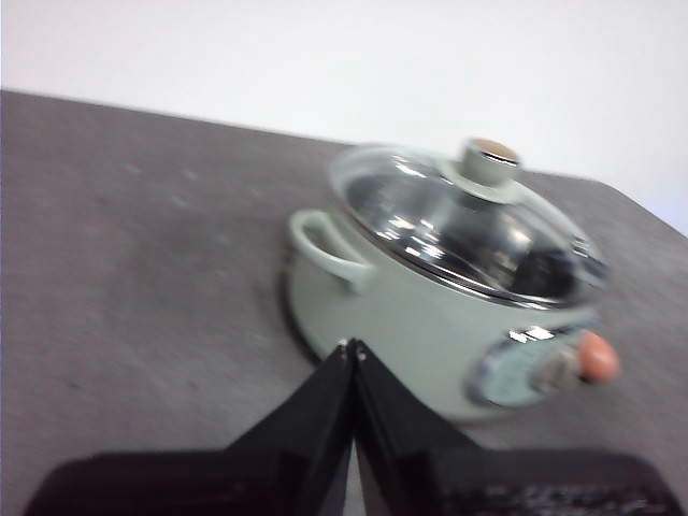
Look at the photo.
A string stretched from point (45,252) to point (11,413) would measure 16.9 centimeters.
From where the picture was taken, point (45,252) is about 42.1 centimeters away.
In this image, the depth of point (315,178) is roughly 71.1 centimeters.
